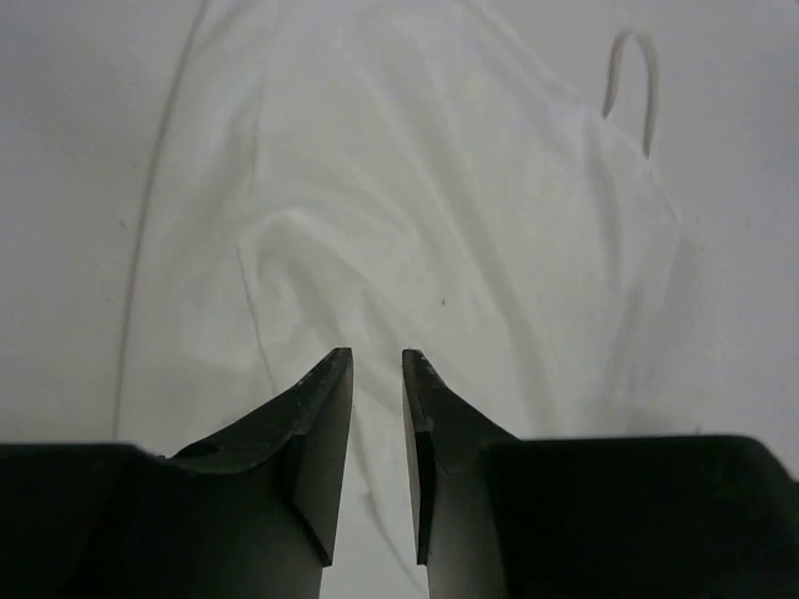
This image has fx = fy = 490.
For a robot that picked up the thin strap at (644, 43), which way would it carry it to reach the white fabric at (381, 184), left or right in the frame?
left
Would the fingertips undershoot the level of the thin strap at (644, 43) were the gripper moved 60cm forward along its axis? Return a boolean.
false
